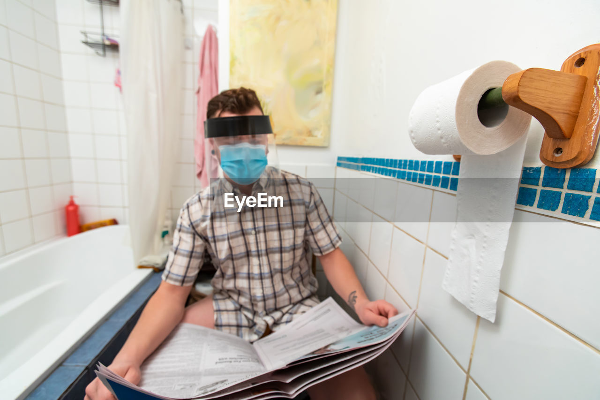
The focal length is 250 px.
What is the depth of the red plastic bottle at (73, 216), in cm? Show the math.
Edges: (70, 195), (74, 235)
Real size ≈ 24.9 cm
Size in pixels = √((74 − 70)² + (235 − 195)²) = 40 px
Depth = focal length × real size / size in pixels = 250 × 24.9 / 40 = 155.6 cm
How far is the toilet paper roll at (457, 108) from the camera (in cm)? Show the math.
Edges: (408, 116), (531, 116)
Real size ≈ 13.9 cm
Size in pixels = 531 − 408 = 123 px
Depth = focal length × real size / size in pixels = 250 × 13.9 / 123 = 28.3 cm
